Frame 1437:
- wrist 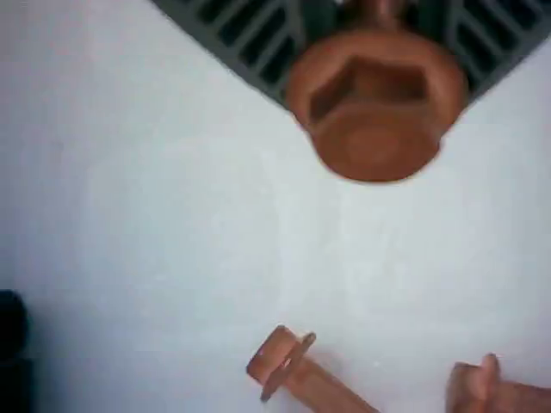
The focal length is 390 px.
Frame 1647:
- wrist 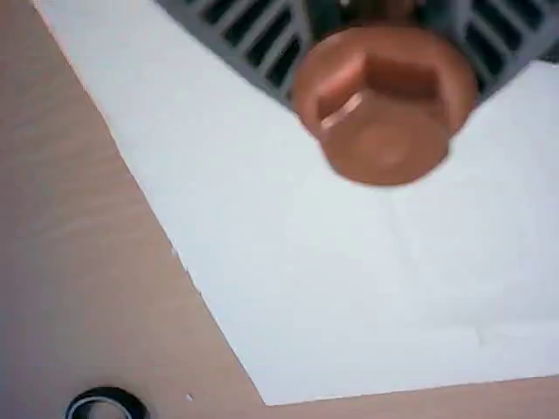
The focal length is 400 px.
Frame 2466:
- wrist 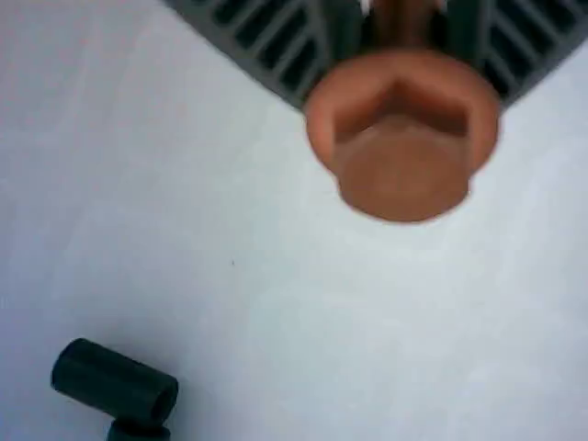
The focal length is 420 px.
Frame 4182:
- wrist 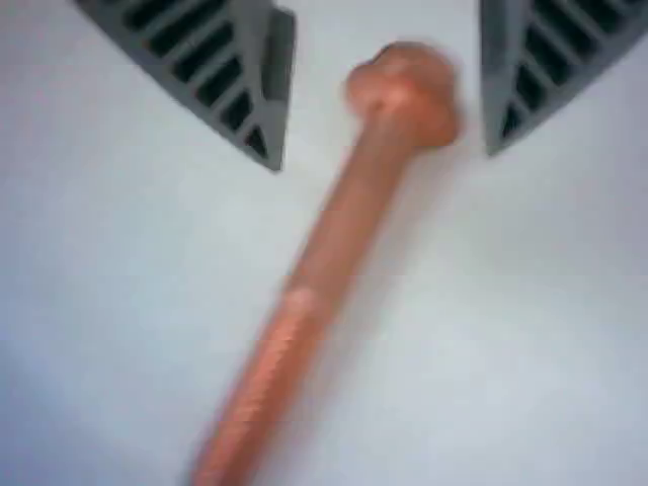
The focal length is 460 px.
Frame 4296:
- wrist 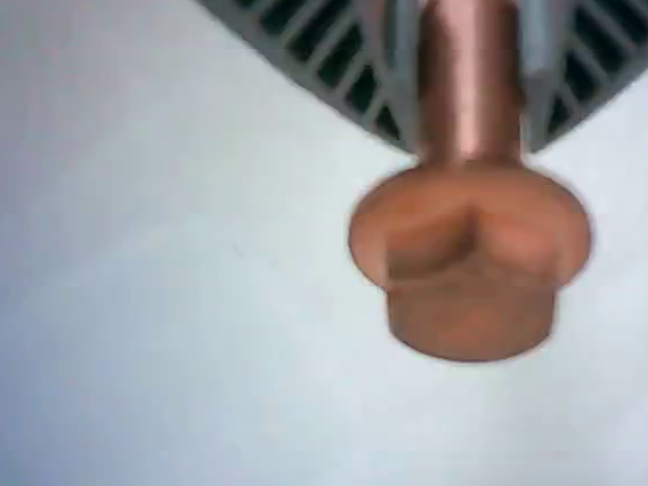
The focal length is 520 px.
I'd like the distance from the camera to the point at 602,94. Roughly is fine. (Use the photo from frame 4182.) about 145 mm
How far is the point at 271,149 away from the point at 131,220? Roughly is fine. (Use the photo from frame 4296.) about 56 mm
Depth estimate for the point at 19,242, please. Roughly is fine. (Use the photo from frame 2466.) about 246 mm
